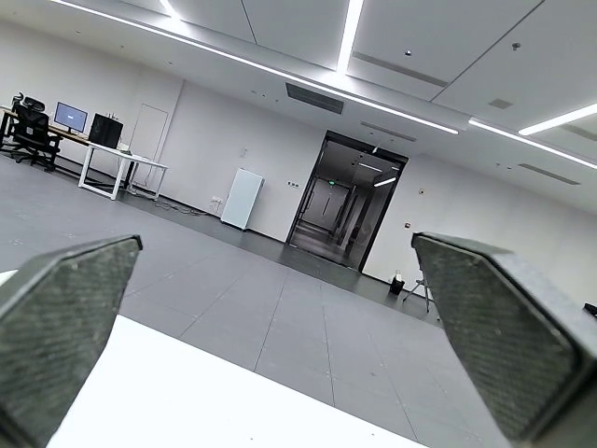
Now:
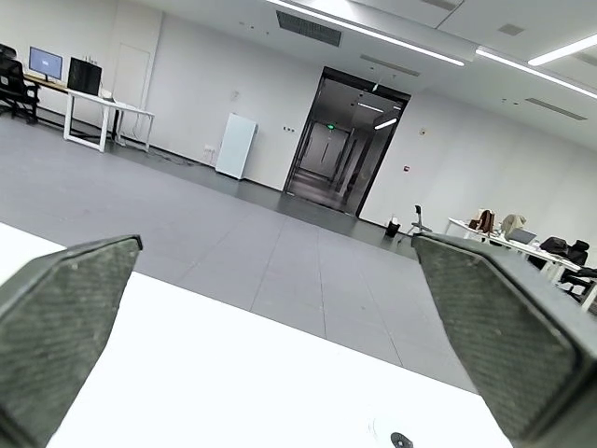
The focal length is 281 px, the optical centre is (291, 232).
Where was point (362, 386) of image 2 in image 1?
out of view
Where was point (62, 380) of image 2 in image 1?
on the gripper
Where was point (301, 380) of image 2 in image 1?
out of view
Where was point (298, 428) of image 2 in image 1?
out of view
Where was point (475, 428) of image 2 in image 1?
out of view
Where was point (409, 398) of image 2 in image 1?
out of view
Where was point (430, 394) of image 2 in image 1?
out of view
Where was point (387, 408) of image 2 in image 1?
out of view
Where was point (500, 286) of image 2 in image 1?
on the gripper
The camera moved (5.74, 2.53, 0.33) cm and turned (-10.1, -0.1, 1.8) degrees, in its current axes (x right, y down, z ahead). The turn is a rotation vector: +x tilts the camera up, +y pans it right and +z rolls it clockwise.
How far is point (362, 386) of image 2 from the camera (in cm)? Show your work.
Match in image 1: out of view, so can't triangulate
Depth: about 40.0 cm
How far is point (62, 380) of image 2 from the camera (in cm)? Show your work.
Match in image 1: it moves with the camera, so can't triangulate
Depth: about 6.2 cm
